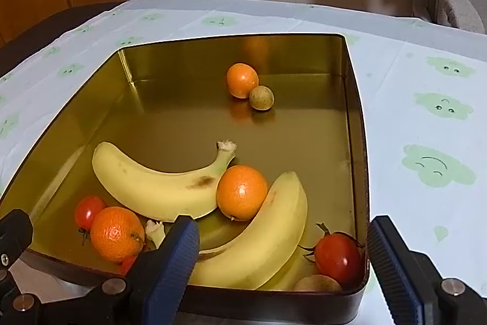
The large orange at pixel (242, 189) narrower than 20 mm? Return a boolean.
False
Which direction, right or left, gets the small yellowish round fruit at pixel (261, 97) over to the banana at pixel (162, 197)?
Left
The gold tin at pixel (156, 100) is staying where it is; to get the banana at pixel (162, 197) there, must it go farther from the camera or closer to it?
Farther
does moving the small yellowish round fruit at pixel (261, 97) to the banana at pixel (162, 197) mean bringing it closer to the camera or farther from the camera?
Closer
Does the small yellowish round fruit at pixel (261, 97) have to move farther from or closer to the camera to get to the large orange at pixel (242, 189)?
Closer
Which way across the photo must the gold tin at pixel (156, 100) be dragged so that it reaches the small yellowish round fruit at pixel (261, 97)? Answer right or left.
Right
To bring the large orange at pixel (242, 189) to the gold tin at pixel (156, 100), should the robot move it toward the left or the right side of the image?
Left
